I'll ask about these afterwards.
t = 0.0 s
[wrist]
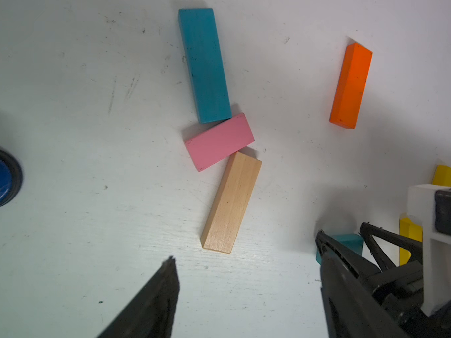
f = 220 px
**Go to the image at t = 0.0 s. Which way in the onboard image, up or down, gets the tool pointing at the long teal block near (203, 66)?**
up

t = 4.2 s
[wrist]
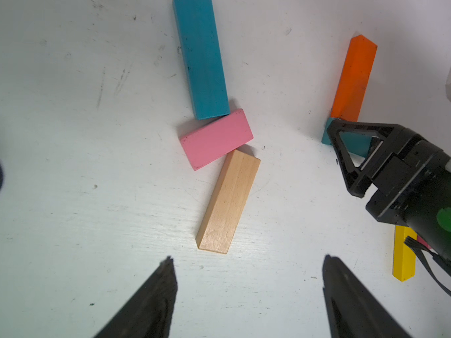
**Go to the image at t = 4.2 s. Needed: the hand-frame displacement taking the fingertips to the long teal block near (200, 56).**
left 4.2 cm, up 6.5 cm and forward 12.5 cm

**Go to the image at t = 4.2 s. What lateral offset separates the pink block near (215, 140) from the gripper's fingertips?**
left 3.3 cm

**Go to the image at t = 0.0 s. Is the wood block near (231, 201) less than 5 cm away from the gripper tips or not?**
no

